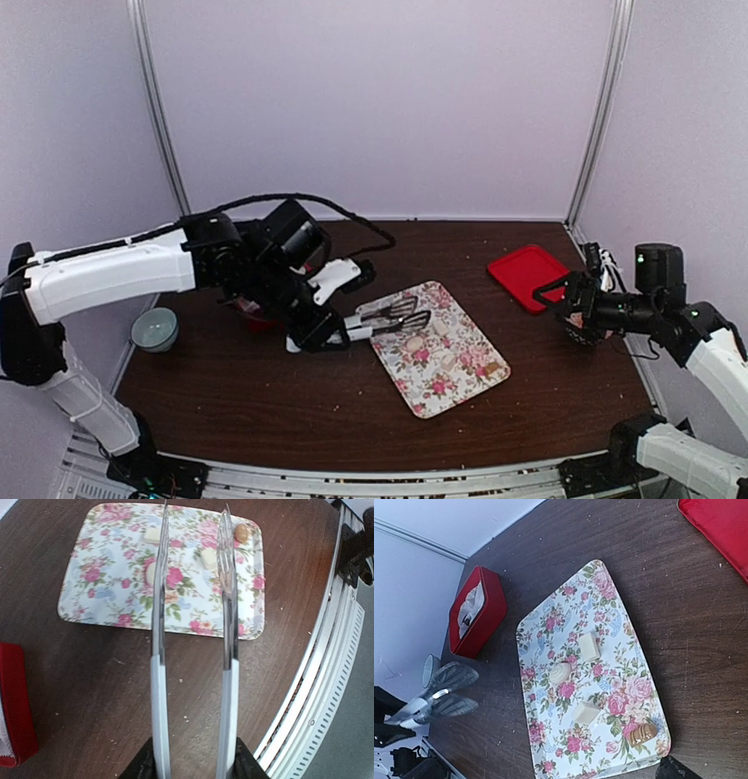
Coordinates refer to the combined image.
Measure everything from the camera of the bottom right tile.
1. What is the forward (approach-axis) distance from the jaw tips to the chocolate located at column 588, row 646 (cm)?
Something like 23.5 cm.
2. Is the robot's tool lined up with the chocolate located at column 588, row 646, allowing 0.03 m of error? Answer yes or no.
no
